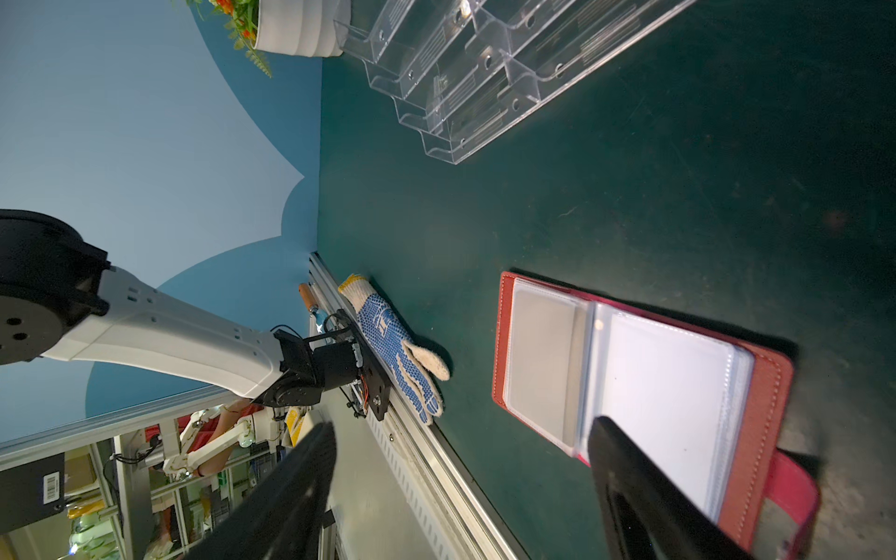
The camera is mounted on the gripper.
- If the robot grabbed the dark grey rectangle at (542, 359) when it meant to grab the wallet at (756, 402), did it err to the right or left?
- Left.
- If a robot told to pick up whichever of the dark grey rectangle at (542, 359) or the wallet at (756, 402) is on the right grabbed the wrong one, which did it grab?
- The dark grey rectangle.
